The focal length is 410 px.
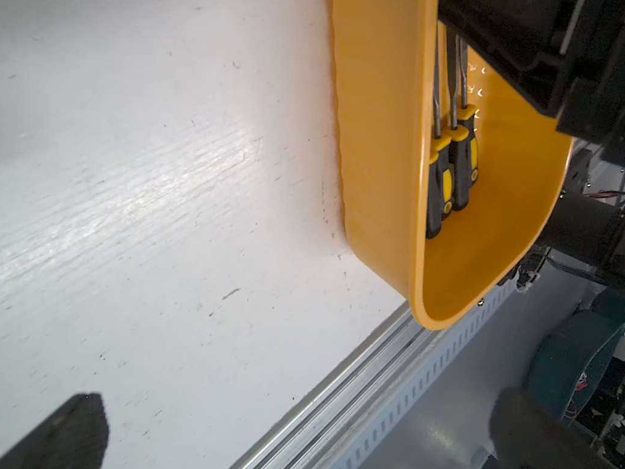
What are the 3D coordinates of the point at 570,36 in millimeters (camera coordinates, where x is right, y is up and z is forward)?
(86, 63, 132)

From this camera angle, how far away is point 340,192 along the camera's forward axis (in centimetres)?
23.8

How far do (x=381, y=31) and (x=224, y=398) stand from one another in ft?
0.655

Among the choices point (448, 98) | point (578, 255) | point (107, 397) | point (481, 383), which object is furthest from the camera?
point (481, 383)

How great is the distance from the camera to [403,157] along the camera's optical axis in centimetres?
17.3

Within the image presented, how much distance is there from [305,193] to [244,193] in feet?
0.130

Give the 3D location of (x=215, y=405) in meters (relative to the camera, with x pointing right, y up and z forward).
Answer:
(-0.055, -0.088, 0.239)

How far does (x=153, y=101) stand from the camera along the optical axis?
14.7 cm

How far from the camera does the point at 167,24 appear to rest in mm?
139

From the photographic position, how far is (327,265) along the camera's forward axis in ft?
0.841

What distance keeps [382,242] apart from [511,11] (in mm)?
113

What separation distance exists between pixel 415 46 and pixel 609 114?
0.210 ft

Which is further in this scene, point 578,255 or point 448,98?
point 578,255

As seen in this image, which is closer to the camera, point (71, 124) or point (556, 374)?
point (71, 124)

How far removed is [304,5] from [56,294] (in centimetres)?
15.0

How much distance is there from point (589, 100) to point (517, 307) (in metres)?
0.457

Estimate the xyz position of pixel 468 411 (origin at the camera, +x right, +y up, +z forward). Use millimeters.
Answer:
(203, -212, 568)

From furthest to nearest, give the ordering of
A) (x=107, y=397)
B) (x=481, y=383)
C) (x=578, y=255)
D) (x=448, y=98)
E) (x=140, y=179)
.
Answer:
(x=481, y=383) > (x=578, y=255) > (x=448, y=98) > (x=107, y=397) > (x=140, y=179)

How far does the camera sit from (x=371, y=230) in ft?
0.724

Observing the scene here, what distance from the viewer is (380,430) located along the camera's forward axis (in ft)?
1.310

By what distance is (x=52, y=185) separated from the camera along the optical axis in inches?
5.41

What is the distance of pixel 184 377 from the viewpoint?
0.215 m
